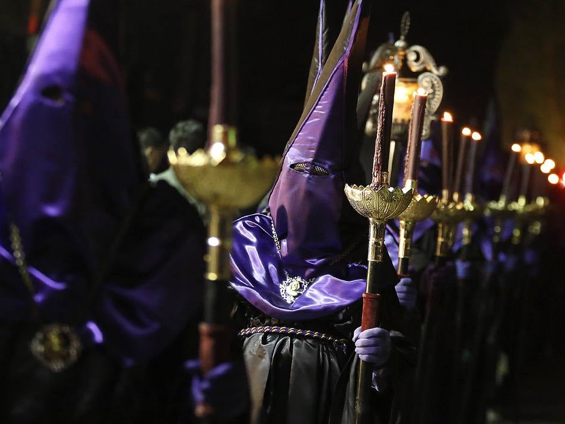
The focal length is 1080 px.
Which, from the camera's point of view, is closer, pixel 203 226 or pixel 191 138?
pixel 203 226

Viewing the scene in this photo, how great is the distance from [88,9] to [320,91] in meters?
1.88

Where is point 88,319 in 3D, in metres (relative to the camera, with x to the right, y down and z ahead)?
(-0.55, 0.30, 3.07)

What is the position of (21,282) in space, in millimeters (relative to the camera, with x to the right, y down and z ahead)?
(-716, 193, 2979)

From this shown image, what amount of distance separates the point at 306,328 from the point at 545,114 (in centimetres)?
3278

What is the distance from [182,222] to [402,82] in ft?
12.6

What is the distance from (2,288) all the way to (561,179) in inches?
752

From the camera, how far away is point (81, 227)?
2.98m

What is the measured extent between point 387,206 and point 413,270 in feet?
9.46

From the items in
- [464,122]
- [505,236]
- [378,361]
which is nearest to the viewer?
[378,361]

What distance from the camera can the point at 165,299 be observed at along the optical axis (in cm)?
313

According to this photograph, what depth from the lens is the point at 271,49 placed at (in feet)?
73.4

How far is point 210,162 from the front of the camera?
265 centimetres

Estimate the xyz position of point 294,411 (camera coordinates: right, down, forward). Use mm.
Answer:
(53, 862, 4671)

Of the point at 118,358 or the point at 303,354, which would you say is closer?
the point at 118,358

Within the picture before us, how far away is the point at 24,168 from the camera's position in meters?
2.95

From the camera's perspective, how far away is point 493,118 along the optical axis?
11.9 m

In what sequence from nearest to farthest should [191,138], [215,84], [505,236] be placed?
[215,84] → [191,138] → [505,236]

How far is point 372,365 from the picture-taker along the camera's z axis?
14.5 feet

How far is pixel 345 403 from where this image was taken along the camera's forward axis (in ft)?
15.3

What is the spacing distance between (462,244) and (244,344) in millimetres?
4631

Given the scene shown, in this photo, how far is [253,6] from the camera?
73.1ft
